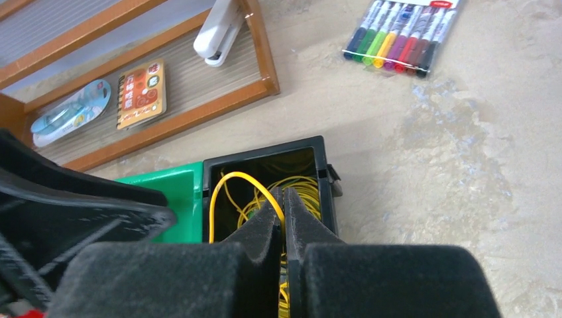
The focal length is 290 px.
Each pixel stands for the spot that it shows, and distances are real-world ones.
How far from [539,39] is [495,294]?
254 millimetres

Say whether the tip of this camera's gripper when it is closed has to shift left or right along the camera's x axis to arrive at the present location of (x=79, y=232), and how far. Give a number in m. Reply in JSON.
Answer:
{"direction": "left", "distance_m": 0.123}

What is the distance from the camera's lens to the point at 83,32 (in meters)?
0.283

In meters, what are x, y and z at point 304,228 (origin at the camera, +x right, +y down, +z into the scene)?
(0.006, 0.020, 0.090)

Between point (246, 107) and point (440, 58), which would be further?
point (246, 107)

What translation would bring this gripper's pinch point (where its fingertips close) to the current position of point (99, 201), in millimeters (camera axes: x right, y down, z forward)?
(-114, 8, 27)

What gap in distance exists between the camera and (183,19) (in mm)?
470

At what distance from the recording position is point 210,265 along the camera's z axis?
3.3 cm

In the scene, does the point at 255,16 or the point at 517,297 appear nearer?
the point at 517,297

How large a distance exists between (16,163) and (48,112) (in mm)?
370

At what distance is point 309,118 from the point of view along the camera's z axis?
0.348 metres

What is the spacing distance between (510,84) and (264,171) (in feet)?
0.856

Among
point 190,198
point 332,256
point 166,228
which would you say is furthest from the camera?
point 190,198

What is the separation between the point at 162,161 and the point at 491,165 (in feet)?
1.294

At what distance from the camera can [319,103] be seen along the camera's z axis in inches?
13.77

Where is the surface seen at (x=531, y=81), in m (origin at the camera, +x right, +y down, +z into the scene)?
(0.240, -0.080, 0.278)

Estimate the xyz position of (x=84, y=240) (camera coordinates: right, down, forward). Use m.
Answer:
(-0.123, 0.047, 0.174)

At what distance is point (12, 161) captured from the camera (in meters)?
0.187

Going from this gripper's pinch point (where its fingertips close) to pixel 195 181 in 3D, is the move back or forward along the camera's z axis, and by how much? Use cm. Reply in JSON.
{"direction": "forward", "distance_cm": 12.8}

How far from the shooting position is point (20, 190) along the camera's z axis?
14.7 cm

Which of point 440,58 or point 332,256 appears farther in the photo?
point 440,58

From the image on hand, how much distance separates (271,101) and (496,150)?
25.1 cm

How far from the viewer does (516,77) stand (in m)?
0.284

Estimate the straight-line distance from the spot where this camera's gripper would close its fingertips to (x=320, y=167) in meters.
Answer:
0.094

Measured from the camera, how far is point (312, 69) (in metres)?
0.368

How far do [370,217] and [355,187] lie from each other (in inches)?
1.38

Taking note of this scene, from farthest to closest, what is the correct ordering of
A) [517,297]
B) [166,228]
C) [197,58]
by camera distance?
[197,58], [517,297], [166,228]
